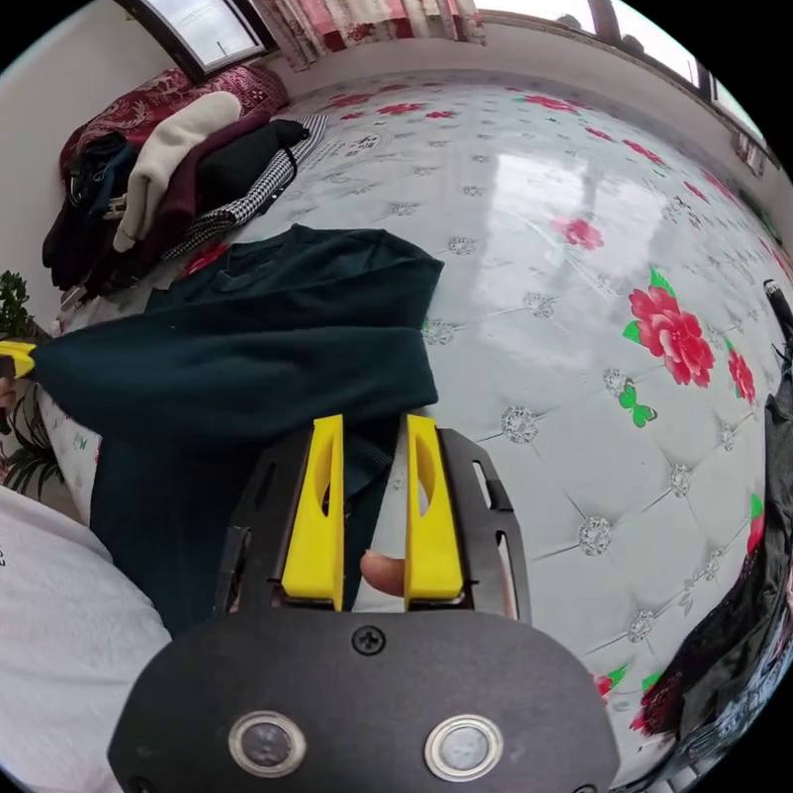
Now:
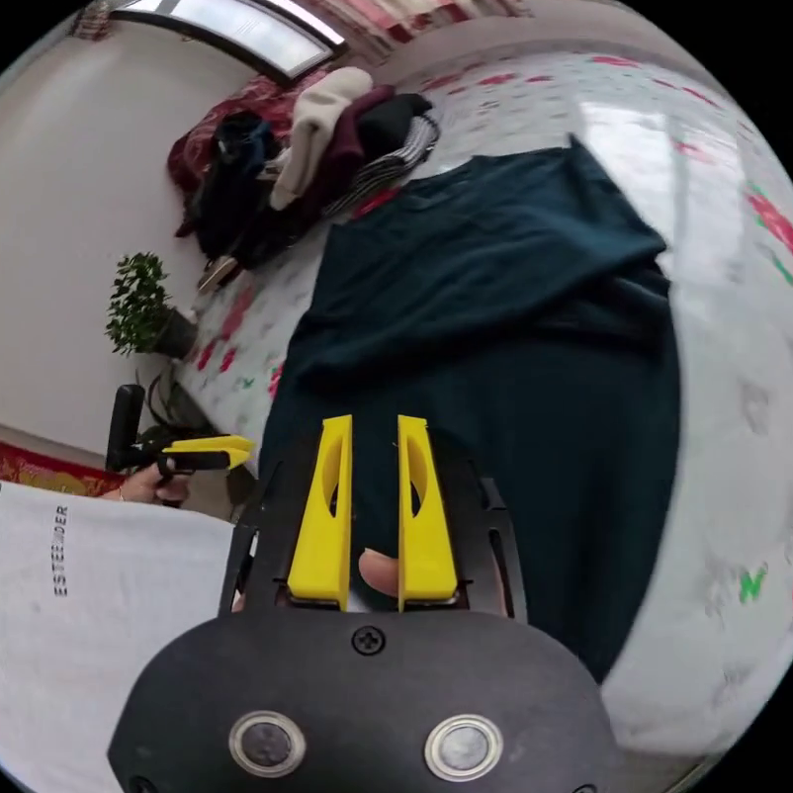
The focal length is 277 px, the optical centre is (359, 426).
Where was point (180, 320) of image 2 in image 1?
[42, 336]
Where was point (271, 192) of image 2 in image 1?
[114, 234]
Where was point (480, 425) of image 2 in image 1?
[209, 554]
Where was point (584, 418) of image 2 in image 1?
hidden
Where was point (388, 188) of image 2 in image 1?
[219, 243]
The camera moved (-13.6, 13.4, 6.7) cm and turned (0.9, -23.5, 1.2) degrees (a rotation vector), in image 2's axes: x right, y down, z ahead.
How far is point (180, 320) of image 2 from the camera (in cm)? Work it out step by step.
In image 1: (42, 336)
Lens distortion: too large to triangulate
Depth by eye ≈ 86.9 cm
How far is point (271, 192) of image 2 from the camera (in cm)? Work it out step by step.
In image 1: (114, 234)
Lens distortion: too large to triangulate
Depth by eye ≈ 47.3 cm
